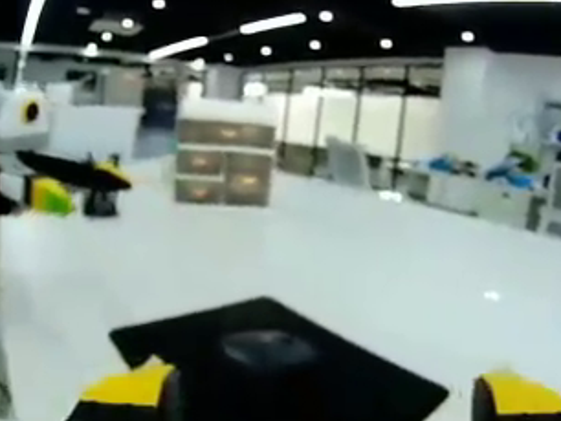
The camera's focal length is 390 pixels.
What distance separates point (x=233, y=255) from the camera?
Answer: ~2.0 feet
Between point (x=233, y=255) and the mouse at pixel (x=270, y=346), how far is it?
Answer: ~1.0 feet
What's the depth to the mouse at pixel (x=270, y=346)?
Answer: ~1.1 feet
